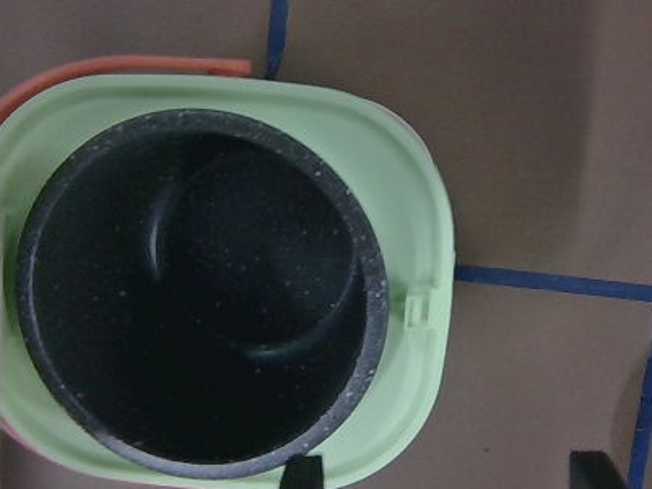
[INFO] the spot at pixel x=371, y=8 camera range: 421 millimetres
[INFO] farther one between the spot at pixel x=607, y=124 and the spot at pixel x=114, y=238: the spot at pixel x=607, y=124
[INFO] larger camera distance the spot at pixel x=213, y=408 or the spot at pixel x=579, y=200: the spot at pixel x=579, y=200
[INFO] which farther the spot at pixel x=265, y=363 vs the spot at pixel x=7, y=302: the spot at pixel x=265, y=363
[INFO] estimated 3D distance, the spot at pixel x=114, y=238 to the spot at pixel x=213, y=408: 90 millimetres
[INFO] point-to-point distance the spot at pixel x=7, y=302–the spot at pixel x=607, y=124: 317 millimetres
[INFO] Euclidean the spot at pixel x=371, y=8–the spot at pixel x=579, y=200: 163 millimetres
